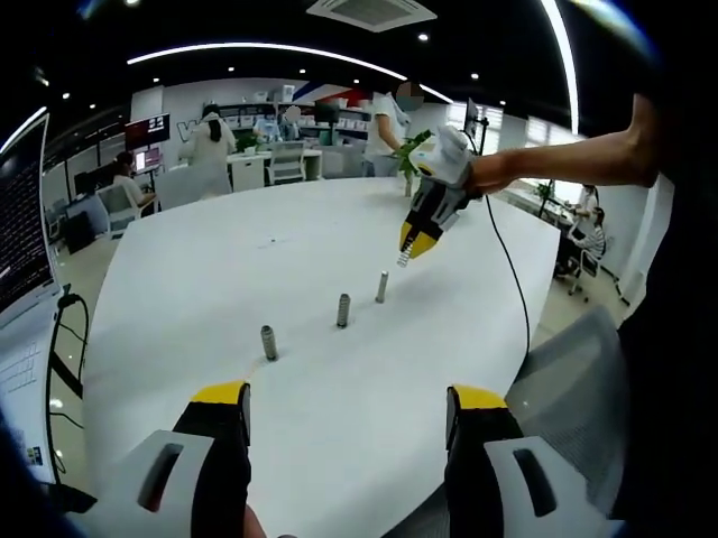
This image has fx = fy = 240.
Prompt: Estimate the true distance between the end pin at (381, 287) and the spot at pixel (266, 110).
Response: approximately 5.91 m

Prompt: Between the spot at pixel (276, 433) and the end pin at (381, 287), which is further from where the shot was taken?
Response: the end pin at (381, 287)

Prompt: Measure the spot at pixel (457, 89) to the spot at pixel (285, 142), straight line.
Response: approximately 4.72 m

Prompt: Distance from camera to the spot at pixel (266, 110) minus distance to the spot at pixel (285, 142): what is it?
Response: approximately 1.65 m

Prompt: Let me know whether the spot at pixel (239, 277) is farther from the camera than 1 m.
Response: nope

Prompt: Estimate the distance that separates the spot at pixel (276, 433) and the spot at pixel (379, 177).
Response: approximately 1.55 m

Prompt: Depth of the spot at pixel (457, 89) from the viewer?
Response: approximately 4.01 m

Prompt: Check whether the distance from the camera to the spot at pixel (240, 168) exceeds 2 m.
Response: yep

